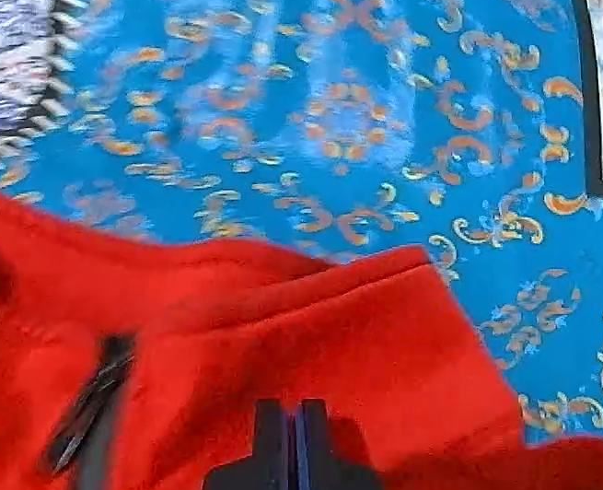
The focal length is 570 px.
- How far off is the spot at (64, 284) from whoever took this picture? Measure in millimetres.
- 147 mm
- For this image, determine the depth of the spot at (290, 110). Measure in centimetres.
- 20.5 cm
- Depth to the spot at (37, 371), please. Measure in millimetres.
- 137 mm
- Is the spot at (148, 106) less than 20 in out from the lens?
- yes
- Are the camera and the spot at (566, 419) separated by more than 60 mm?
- yes
